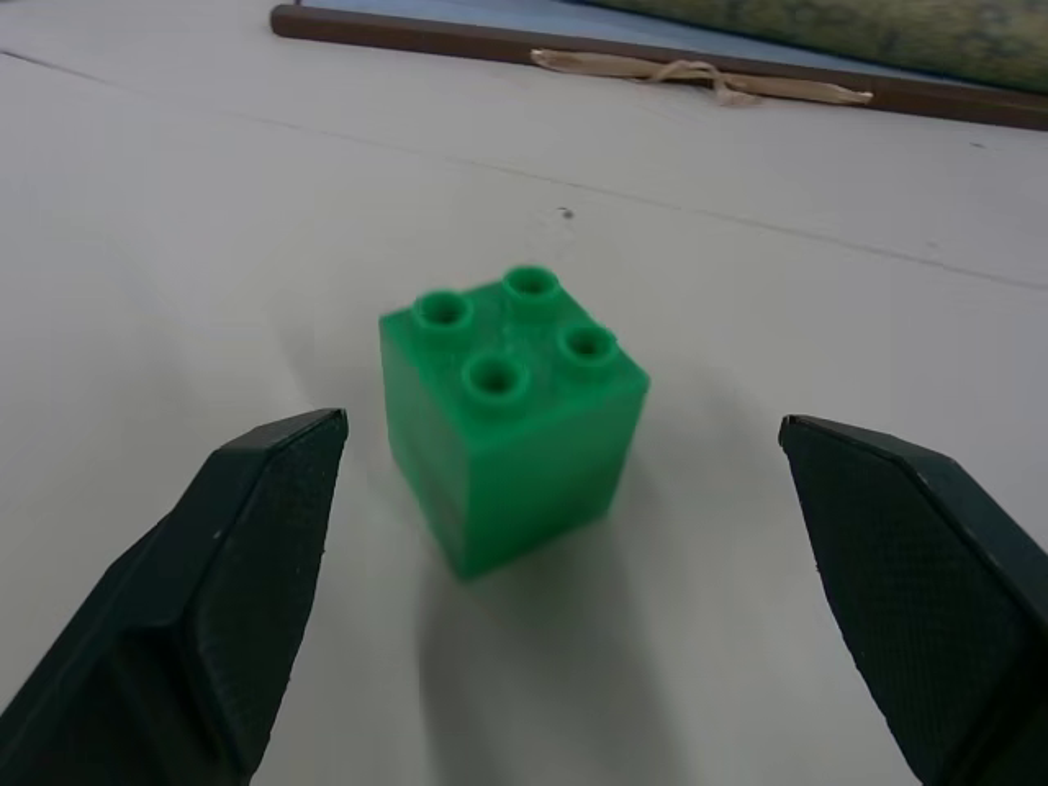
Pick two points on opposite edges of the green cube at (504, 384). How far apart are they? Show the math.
Physical size ≈ 4.8 cm
Opposite edges: (457, 290), (576, 527)
Size in the image = √((576 - 457)² + (527 - 290)²) = 265 px
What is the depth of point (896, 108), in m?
0.27
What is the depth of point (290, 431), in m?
0.09
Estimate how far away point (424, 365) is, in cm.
10.0
